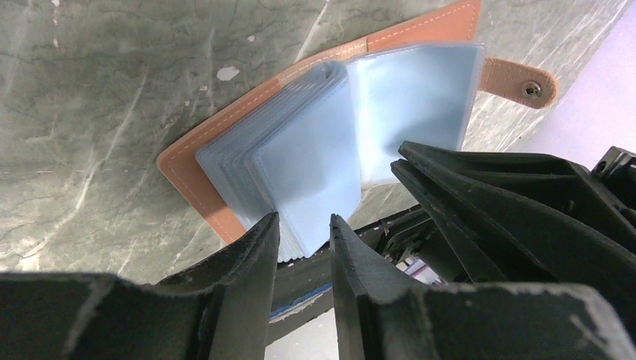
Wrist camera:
Looking at this photo, would you say point (607, 253) is nearer to the camera than point (358, 343)? no
For this image, is the camera closer to point (229, 323) or not, when compared with point (206, 205)? yes
Estimate the camera's range to point (123, 25). Measure in centimetres. Roughly 9.2 cm.
What's the 3D distance point (97, 69) to point (358, 343)? Measure in centimetres. It's about 10.2 cm.
What is the distance between the camera and point (97, 69)? Measure in centimetres. Around 9.4 cm.
Tell me the distance from the viewpoint to point (355, 274). Measure in centimetres. The camera is 7.9 cm from point (355, 274).
Please determine how far apart point (123, 25) and point (206, 205) are. Measure in centimetres. I'd say 8.0 cm.
